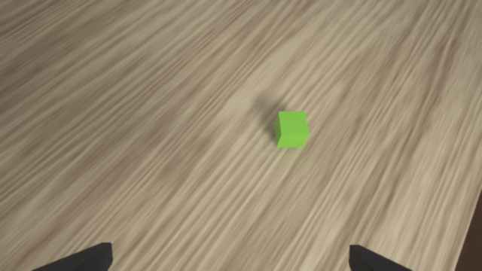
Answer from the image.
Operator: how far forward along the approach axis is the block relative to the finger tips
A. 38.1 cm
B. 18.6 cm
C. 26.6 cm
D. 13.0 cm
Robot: D
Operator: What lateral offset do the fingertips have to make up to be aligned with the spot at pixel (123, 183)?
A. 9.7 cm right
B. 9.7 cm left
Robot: B
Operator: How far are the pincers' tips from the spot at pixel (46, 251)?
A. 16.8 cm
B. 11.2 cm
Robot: A
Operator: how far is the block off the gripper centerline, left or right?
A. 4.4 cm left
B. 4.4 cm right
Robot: B
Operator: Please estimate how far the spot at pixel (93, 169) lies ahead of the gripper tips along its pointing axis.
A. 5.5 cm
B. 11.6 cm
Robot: B
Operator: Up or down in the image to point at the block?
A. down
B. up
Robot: B
